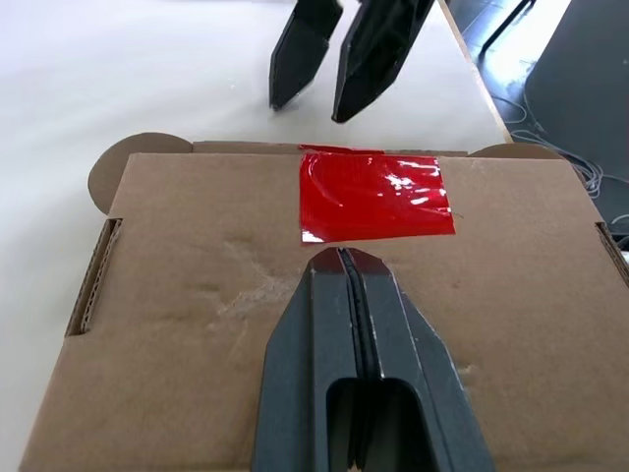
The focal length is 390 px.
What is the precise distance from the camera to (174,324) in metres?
0.092

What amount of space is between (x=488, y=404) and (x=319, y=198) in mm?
70

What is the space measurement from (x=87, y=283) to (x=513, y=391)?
10.5cm

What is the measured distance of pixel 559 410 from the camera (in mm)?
87

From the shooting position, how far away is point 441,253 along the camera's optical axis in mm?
111

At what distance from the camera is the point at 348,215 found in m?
0.116

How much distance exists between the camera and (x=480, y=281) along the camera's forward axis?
0.107m

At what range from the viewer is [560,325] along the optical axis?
99mm

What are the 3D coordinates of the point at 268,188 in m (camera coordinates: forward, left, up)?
(0.119, 0.014, 0.015)

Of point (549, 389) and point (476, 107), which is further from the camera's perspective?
point (476, 107)

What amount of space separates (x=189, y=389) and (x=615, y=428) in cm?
9.4

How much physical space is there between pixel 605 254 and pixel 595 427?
0.175 ft

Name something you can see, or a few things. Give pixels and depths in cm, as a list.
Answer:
- red tape [375, 195]: 12.2 cm

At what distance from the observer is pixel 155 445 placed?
7.6 cm

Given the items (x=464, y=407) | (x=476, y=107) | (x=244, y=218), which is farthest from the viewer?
(x=476, y=107)

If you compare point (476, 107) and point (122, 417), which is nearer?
point (122, 417)

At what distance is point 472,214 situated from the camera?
121 millimetres

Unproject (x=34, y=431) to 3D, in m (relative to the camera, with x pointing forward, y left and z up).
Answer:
(0.075, 0.055, -0.038)
